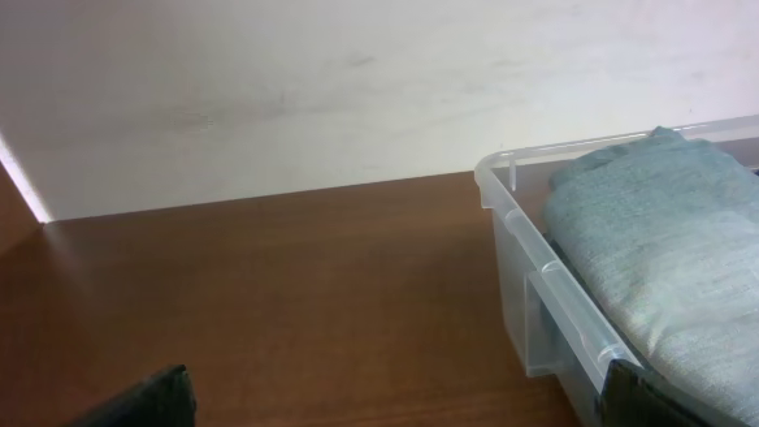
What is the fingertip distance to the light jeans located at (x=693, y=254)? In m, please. 0.183 meters
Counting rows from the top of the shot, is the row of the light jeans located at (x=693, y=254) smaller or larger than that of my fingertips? smaller
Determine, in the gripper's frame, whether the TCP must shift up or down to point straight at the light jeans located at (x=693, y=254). down
